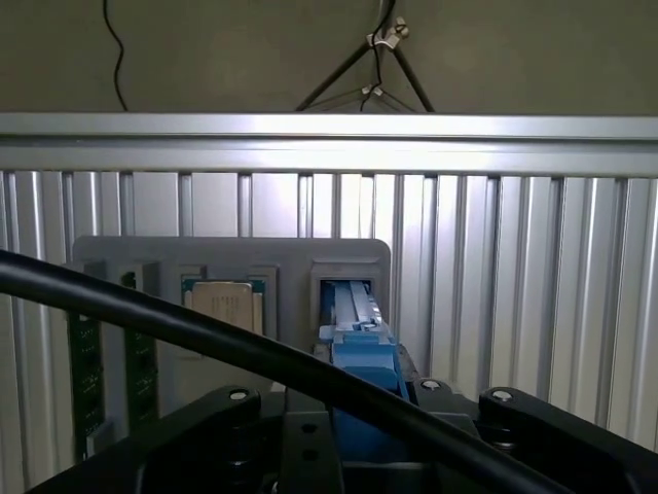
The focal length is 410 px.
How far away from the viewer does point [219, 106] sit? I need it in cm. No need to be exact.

109 cm

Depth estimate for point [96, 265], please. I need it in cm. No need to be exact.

26 cm

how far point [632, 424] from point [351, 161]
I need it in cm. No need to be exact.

26 cm

